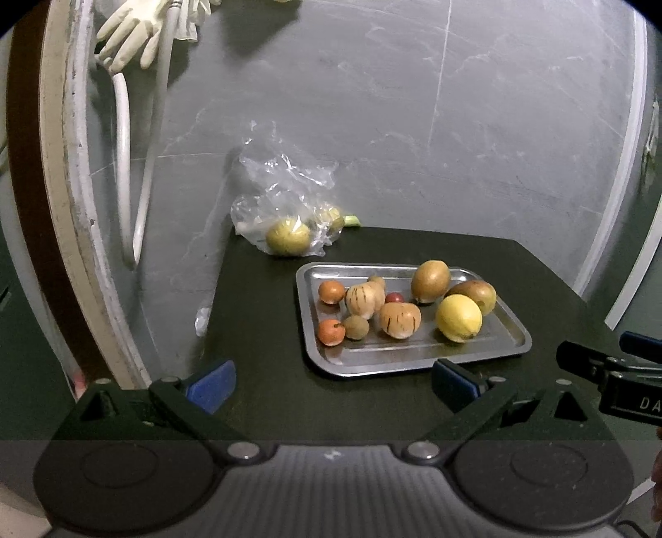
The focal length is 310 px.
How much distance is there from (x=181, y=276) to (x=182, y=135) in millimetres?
303

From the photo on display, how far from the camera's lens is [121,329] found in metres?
0.535

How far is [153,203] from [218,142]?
0.180 m

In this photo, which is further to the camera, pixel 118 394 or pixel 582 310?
pixel 582 310

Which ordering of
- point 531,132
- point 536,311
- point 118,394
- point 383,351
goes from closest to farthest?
1. point 118,394
2. point 383,351
3. point 536,311
4. point 531,132

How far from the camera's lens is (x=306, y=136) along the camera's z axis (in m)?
0.504

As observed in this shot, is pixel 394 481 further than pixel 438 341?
No

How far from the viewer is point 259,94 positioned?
0.444 meters

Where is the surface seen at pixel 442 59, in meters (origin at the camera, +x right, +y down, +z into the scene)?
(0.208, -0.437, 0.444)

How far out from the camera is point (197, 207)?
0.539 m

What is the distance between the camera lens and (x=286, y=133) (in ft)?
1.622

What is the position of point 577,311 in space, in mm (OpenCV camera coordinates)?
(482, 52, 463)

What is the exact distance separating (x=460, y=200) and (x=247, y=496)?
2.269 feet

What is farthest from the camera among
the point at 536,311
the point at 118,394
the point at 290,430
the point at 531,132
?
the point at 531,132

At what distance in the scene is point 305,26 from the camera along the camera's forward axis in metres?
0.383

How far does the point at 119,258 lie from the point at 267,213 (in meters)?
0.348

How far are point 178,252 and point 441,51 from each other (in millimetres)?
675

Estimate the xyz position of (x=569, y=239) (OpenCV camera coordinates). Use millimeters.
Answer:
(745, -145, 754)

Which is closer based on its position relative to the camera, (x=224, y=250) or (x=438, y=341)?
(x=438, y=341)

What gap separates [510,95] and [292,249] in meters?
0.582

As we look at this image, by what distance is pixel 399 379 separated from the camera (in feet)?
0.995

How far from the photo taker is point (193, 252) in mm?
588

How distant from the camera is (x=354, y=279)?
45.0 centimetres
